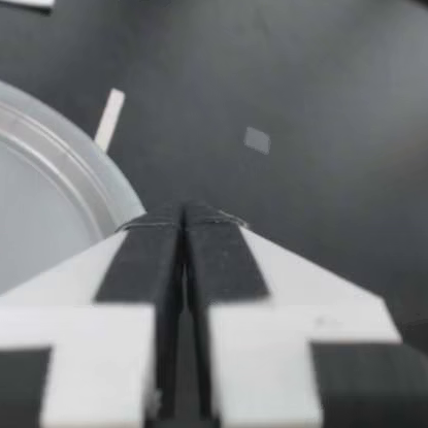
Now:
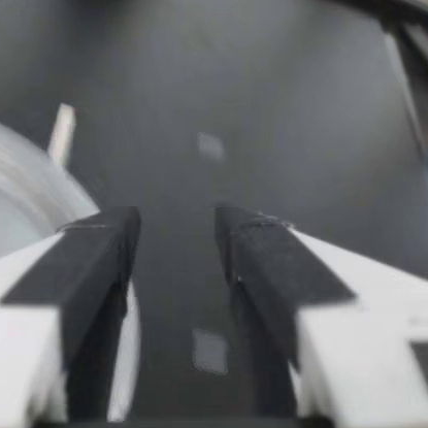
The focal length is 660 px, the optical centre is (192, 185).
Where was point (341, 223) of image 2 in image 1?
[381, 232]
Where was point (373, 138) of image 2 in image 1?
[423, 144]
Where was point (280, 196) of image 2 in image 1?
[321, 200]
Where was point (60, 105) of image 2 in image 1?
[111, 91]
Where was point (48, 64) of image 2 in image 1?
[102, 45]
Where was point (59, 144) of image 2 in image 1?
[106, 132]
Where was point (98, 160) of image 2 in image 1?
[144, 150]
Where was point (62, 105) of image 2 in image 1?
[113, 91]
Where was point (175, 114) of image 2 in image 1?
[225, 106]
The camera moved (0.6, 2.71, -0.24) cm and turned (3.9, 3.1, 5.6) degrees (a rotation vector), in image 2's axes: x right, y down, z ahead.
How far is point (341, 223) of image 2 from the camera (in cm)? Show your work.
Same point in image 1: (381, 232)
Lens distortion: small
Corrected for the turn = (381, 232) rotated by (-3.9, -3.1, -5.6) degrees = (350, 260)
Disparity in y = 260 − 223 = 37 px
Pixels from centre = 260 − 185 = 75 px
Depth = (focal length × move down − pixels from centre × move ahead) / disparity = (660 × 2.71 − 75 × (-0.24)) / 37 = (1788.6 − (-18)) / 37 = 1806.6 / 37 = 48.8 cm
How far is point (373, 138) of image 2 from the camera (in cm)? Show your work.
Same point in image 1: (423, 144)
Lens distortion: small
Corrected for the turn = (423, 144) rotated by (-3.9, -3.1, -5.6) degrees = (380, 169)
Disparity in y = 169 − 138 = 31 px
Pixels from centre = 169 − 185 = -16 px
Depth = (focal length × move down − pixels from centre × move ahead) / disparity = (660 × 2.71 − (-16) × (-0.24)) / 31 = (1788.6 − 3.84) / 31 = 1784.76 / 31 = 57.6 cm
